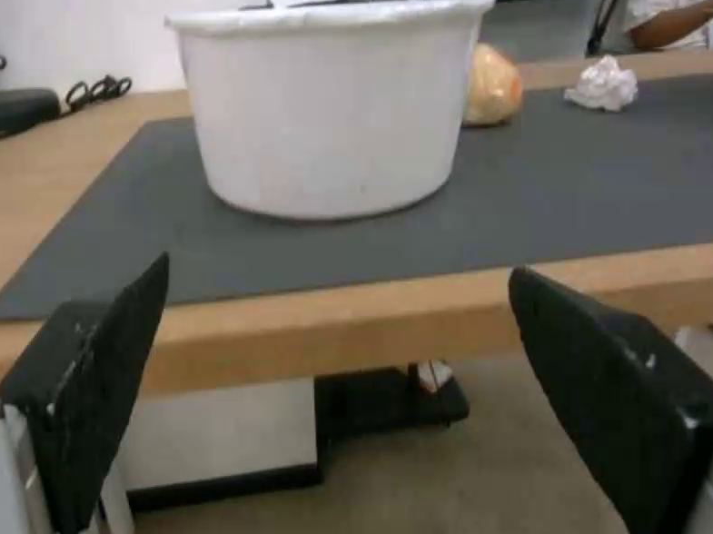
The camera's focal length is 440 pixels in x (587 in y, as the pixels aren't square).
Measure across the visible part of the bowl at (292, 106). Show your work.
Physical size ≈ 17.7 cm
Opposite edges: (191, 106), (463, 107)
Apparent size = √((463 - 191)² + (107 - 106)²) = 272 px
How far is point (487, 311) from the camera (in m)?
0.21
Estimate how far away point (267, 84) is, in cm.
23.9
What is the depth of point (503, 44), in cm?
296.2
